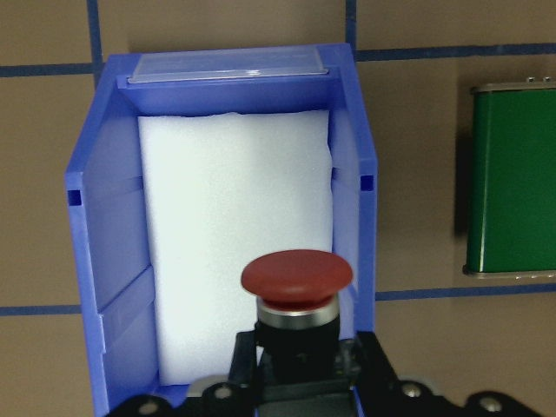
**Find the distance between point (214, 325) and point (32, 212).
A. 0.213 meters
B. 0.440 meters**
A

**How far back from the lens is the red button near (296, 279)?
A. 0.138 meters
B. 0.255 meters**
A

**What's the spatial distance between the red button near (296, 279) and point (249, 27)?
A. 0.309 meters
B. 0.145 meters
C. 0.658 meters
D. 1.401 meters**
A

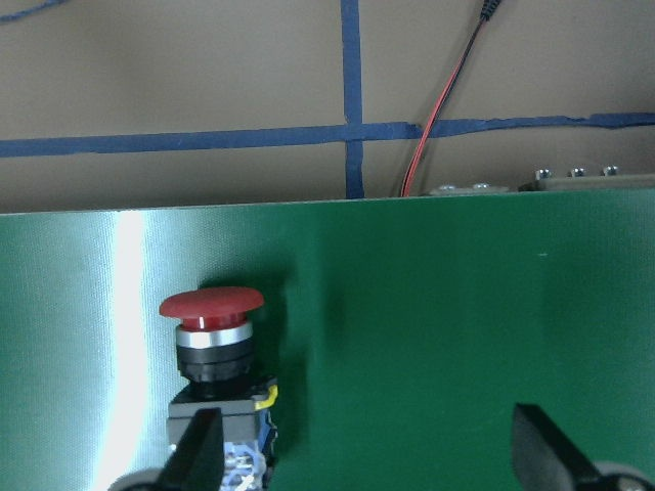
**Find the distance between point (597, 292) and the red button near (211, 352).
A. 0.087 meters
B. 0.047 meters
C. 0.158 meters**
C

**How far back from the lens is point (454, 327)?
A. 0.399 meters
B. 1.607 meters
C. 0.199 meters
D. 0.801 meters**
C

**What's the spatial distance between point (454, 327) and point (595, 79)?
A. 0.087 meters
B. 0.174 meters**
B

